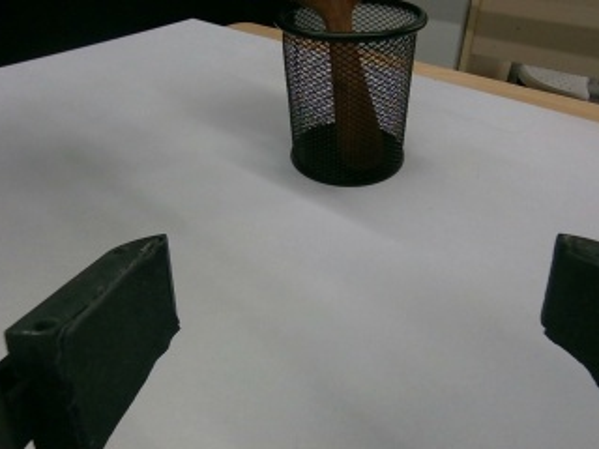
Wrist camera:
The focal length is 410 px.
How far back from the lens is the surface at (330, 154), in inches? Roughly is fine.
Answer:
roughly 10 in
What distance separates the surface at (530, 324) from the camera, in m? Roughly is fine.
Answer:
roughly 0.18 m
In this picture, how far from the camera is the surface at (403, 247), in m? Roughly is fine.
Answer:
roughly 0.23 m
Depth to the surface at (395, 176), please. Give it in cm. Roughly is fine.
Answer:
roughly 28 cm
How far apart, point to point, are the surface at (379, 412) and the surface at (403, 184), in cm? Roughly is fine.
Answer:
roughly 16 cm
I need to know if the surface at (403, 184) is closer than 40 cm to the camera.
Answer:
yes
